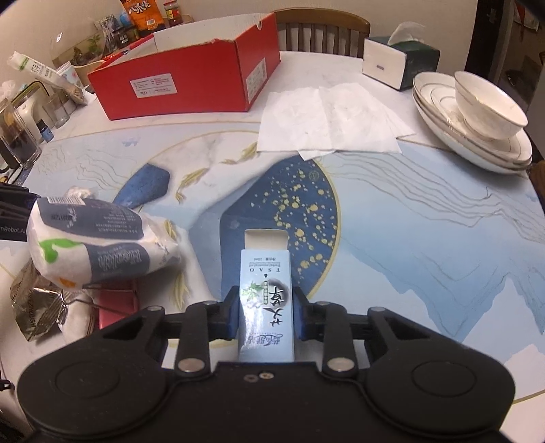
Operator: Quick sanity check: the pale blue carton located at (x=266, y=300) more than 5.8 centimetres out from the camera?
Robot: yes
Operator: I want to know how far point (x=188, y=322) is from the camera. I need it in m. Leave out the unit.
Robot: 0.080
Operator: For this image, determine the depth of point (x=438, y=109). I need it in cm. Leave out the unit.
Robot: 23.6
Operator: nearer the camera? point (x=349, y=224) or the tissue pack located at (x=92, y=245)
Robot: tissue pack located at (x=92, y=245)
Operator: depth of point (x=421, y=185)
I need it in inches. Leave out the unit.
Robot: 8.8
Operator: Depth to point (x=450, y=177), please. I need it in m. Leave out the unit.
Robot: 0.228
